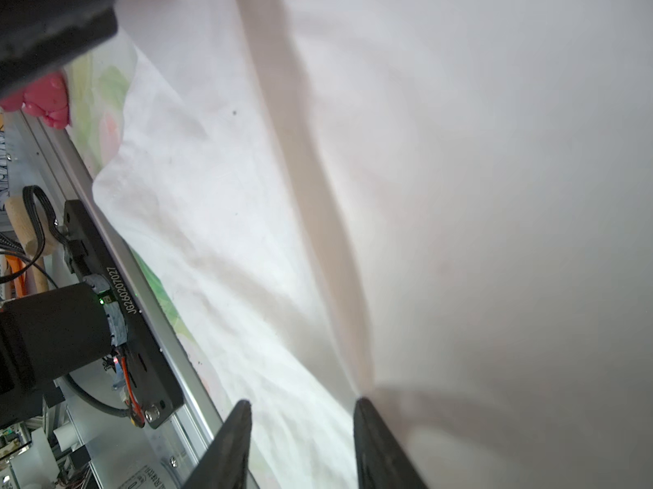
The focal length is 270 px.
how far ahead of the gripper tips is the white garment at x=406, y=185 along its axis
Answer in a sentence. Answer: Moving straight along its axis, the tool tip reaches the level of the white garment at x=406, y=185 after 0.020 m.
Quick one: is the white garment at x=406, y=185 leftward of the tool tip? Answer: no
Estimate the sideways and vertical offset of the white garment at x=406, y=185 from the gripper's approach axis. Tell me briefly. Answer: Move 0.032 m to the right and 0.068 m up.
